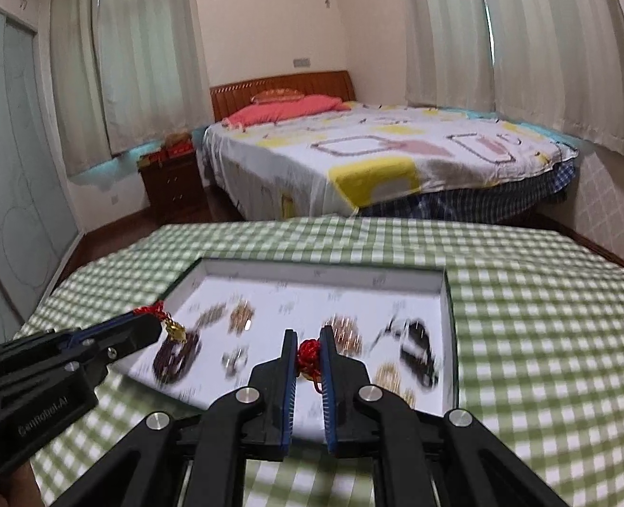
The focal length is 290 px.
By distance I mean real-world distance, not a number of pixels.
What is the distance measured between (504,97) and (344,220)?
151.9 centimetres

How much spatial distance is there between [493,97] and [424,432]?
193.3cm

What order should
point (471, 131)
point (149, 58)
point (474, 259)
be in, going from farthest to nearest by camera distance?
point (149, 58) > point (471, 131) > point (474, 259)

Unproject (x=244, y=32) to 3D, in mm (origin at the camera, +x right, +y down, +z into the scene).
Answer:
(-583, -1968, 1988)

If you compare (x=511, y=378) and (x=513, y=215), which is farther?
(x=513, y=215)

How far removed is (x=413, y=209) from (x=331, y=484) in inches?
23.32

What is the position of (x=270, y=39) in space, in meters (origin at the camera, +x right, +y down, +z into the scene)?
(-0.365, -1.960, 2.115)

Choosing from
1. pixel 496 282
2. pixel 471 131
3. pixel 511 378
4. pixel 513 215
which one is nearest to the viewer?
pixel 511 378

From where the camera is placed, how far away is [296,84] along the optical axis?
2.369 meters

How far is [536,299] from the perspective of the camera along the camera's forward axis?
0.930ft

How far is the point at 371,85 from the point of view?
7.681 ft

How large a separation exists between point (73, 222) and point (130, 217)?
1.839 ft

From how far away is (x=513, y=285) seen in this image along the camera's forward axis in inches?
12.19

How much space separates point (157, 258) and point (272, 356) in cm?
34.3

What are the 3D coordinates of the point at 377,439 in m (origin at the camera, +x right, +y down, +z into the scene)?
(0.016, 0.045, 0.060)

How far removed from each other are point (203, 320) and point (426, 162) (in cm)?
57.6

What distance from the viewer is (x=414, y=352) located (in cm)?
25.5

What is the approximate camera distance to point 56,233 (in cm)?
156.3

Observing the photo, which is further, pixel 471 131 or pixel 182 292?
pixel 471 131

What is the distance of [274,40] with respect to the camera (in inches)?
83.99

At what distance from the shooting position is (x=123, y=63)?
5.135 feet

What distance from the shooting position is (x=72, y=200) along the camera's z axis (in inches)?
73.72

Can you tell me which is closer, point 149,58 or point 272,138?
point 272,138
